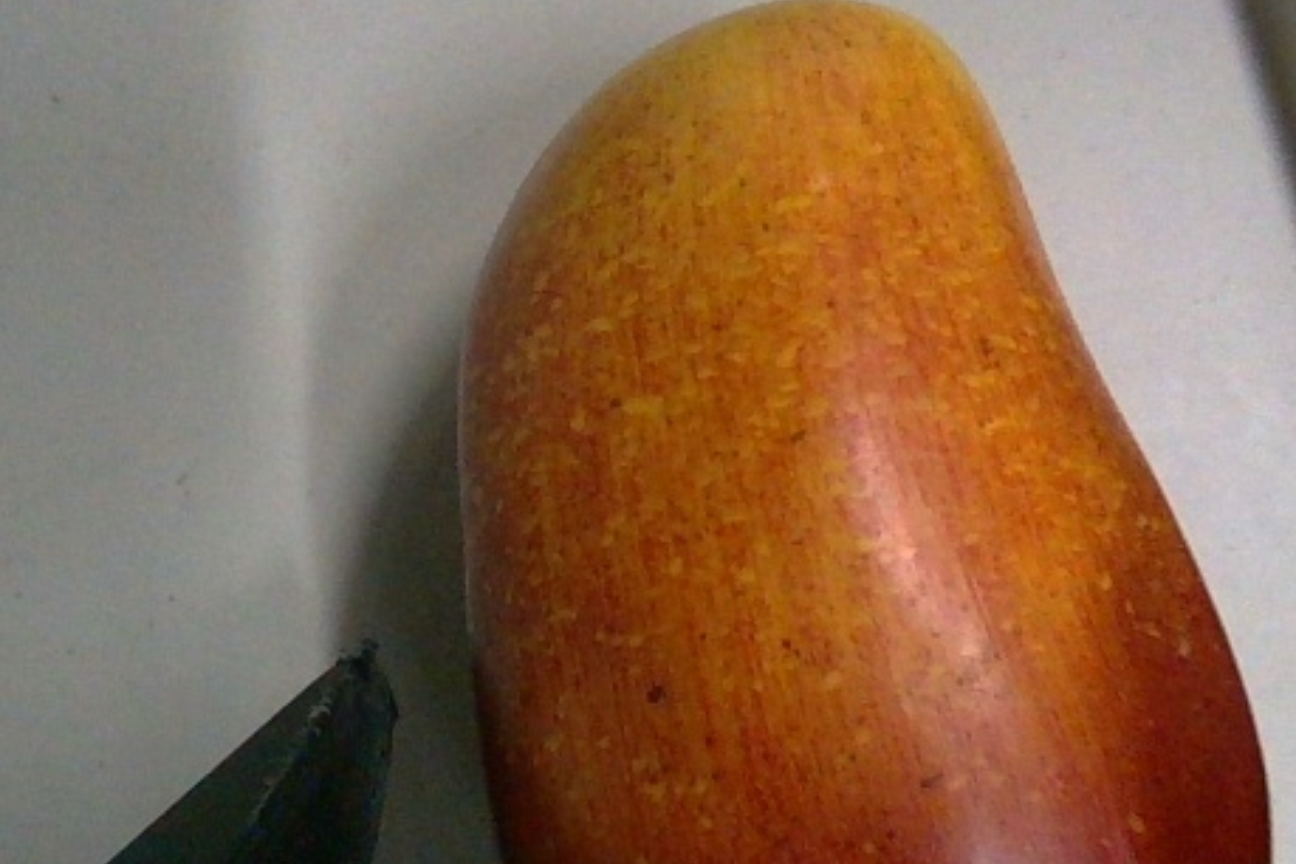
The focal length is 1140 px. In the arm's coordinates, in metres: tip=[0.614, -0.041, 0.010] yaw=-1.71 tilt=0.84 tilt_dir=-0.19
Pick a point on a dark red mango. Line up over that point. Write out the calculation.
Dark red mango: pixel (851, 594)
Where the gripper would land: (845, 703)
Offset right in the image ≈ -0.004 m
Offset up in the image ≈ 0.005 m
Image right, in the arm's axes = (cos(yaw), sin(yaw)) = (cos(-1.71), sin(-1.71)) = (-0.139, -0.990)
Image up, in the arm's axes = (-sin(yaw), cos(yaw)) = (0.990, -0.139)
Move = offset right * image right + offset up * image up = -0.004 * (-0.139, -0.990) + 0.005 * (0.990, -0.139) = (0.006, 0.003) m
New position = tip + move = (0.614, -0.041) + (0.006, 0.003) = (0.620, -0.038) m
Length of the move = sqrt(0.006^2 + 0.003^2) = 0.007 m
Lined up before the move (within 0.02 m)? 0.007 < 0.02, so yes
